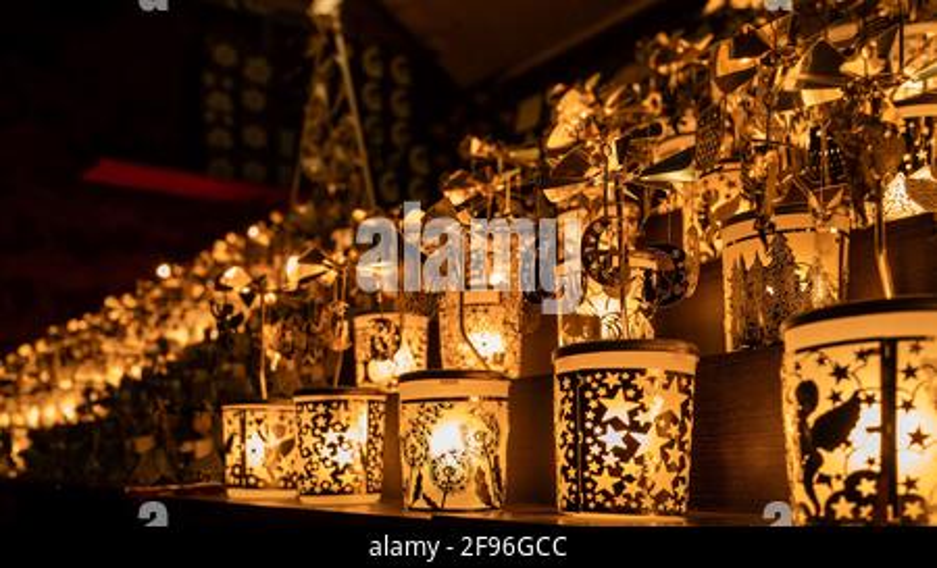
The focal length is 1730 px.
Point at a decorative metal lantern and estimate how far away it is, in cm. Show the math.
Pixel: (623, 427)
Endpoints: (615, 512), (634, 340)
Size in the image = √((634 − 615)² + (512 − 340)²) = 173 px
True size ≈ 8.3 cm
Depth = focal length × true size ÷ size in the image = 1730 × 8.3 ÷ 173 = 83.0 cm
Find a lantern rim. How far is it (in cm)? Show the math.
Pixel: (627, 346)
Endpoints: (556, 348), (698, 348)
Size in the image = 698 − 556 = 142 px
True size ≈ 6.8 cm
Depth = focal length × true size ÷ size in the image = 1730 × 6.8 ÷ 142 = 82.8 cm
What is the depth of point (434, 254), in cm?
102.9
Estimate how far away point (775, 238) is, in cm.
87.7
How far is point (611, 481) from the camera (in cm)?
81.8
